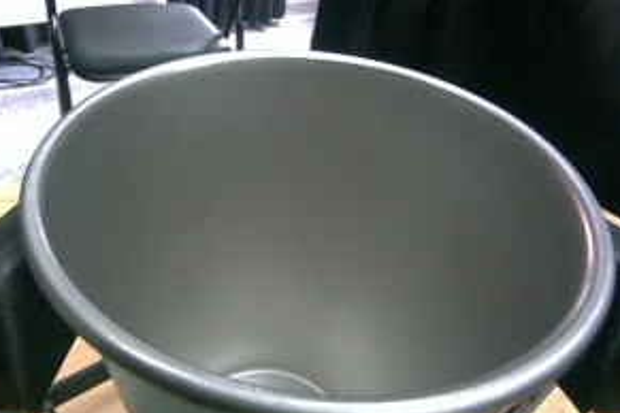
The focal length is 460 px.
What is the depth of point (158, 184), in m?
0.106
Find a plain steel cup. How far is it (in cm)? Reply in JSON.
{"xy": [318, 241], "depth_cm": 13.4}
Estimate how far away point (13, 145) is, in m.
1.462
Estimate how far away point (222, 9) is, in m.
2.216
